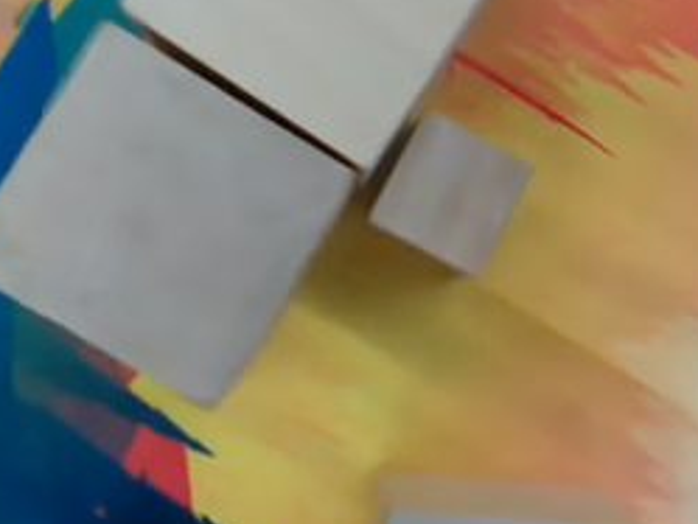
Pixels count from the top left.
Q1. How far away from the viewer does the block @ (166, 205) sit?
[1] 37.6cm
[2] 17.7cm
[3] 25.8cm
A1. [3] 25.8cm

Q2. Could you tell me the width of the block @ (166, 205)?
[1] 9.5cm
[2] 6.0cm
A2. [2] 6.0cm

